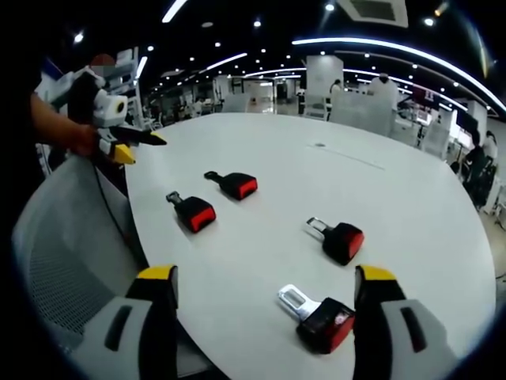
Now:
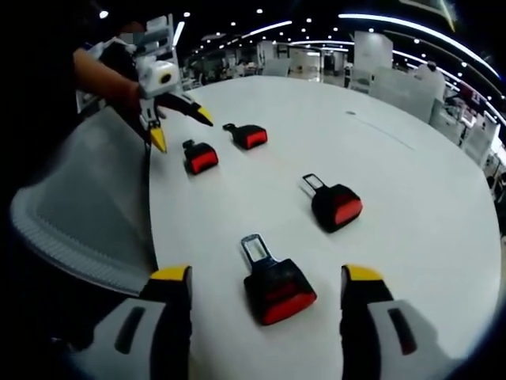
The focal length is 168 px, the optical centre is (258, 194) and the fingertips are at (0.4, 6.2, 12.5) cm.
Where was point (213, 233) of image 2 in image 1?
[242, 294]
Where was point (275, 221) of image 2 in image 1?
[294, 268]
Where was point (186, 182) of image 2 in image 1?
[187, 242]
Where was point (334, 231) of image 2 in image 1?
[347, 263]
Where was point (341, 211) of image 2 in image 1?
[352, 246]
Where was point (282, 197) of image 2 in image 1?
[293, 244]
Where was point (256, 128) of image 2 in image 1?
[245, 177]
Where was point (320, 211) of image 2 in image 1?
[333, 250]
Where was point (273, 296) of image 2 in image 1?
[329, 330]
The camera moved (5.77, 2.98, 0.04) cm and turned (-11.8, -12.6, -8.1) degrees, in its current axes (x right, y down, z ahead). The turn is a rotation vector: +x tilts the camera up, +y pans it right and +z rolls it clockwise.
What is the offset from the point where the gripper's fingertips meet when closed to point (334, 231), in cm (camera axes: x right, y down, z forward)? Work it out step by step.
Match in image 1: (347, 263)
Lens distortion: too large to triangulate
Depth ~ 16.7 cm
Right of the camera ~ 8.3 cm
Down from the camera ~ 4.0 cm
Offset = (right, down, depth) - fingertips = (8.3, 4.0, 16.7) - (0.4, 6.2, 12.5) = (7.9, -2.2, 4.2) cm
Would the fingertips close on that exact spot? no
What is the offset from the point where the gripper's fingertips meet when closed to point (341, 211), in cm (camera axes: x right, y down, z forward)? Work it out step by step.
Match in image 1: (352, 246)
Lens distortion: too large to triangulate
Depth ~ 15.8 cm
Right of the camera ~ 8.7 cm
Down from the camera ~ 1.8 cm
Offset = (right, down, depth) - fingertips = (8.7, 1.8, 15.8) - (0.4, 6.2, 12.5) = (8.3, -4.4, 3.3) cm
Would the fingertips close on that exact spot? no
